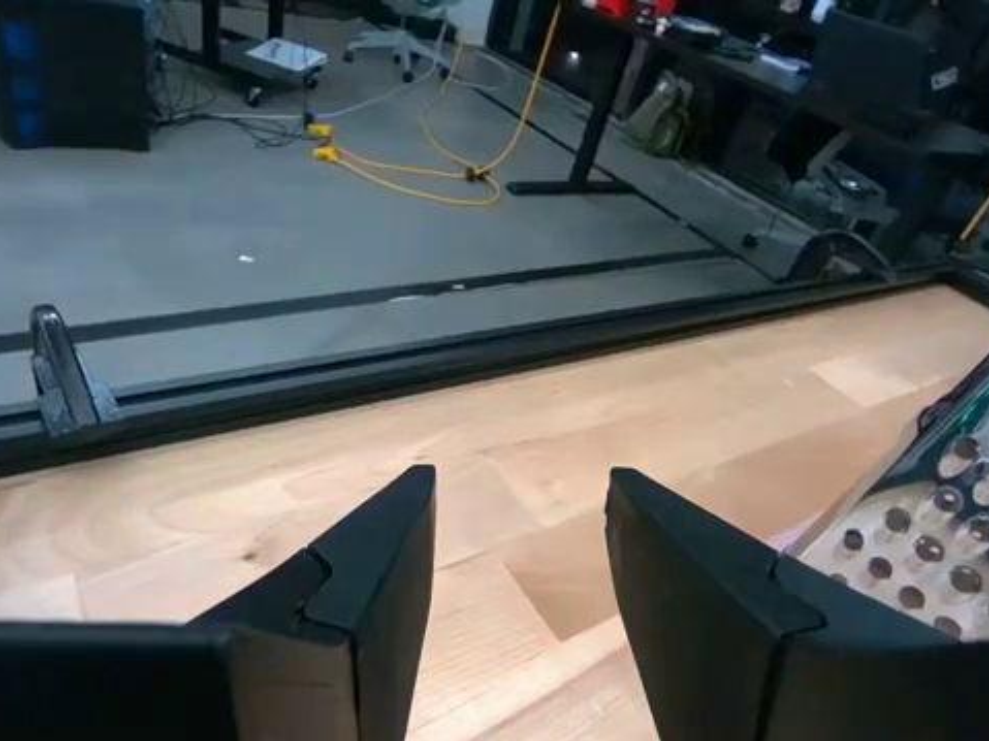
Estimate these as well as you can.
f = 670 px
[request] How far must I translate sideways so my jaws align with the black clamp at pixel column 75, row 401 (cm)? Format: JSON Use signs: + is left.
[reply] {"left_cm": 16}
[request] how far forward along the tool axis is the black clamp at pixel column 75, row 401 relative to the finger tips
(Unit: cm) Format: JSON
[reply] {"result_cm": 14}
